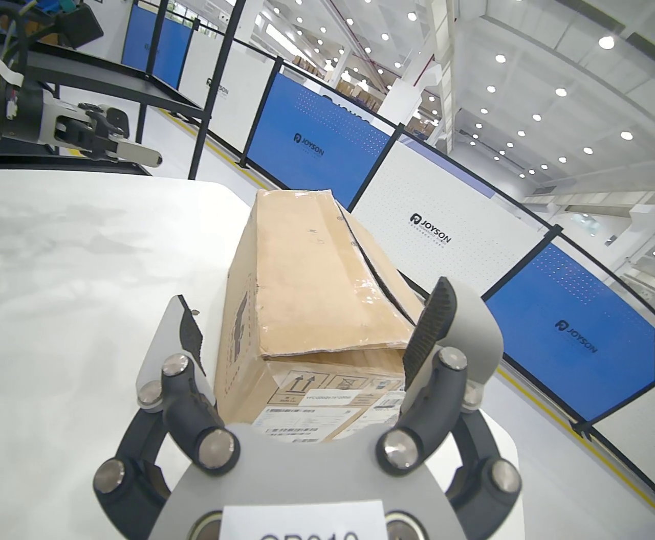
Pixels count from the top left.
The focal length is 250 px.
camera to the surface at (x=443, y=235) longer than camera to the surface at (x=214, y=371)?
a) Yes
b) No
a) Yes

What's the depth to the surface at (x=559, y=377)?
a) 78.6 centimetres
b) 126.3 centimetres
c) 48.9 centimetres
d) 203.1 centimetres
d) 203.1 centimetres

Does the camera see the surface at (x=404, y=151) from a shorter distance than the surface at (x=83, y=487)?
a) No
b) Yes
a) No

Checking: how far is the surface at (x=94, y=389) from my camera right now?
a) 50.5 centimetres
b) 23.5 centimetres
b) 23.5 centimetres

Estimate the distance that separates the surface at (x=83, y=487) and the surface at (x=215, y=198).
a) 125.7 centimetres
b) 58.6 centimetres
b) 58.6 centimetres

distance camera the surface at (x=215, y=198)
a) 37.4 centimetres
b) 13.0 centimetres
c) 22.1 centimetres
d) 63.5 centimetres
d) 63.5 centimetres

Kindly provide the distance between the surface at (x=404, y=151) and the surface at (x=443, y=235).
a) 44.4 centimetres
b) 84.5 centimetres
b) 84.5 centimetres

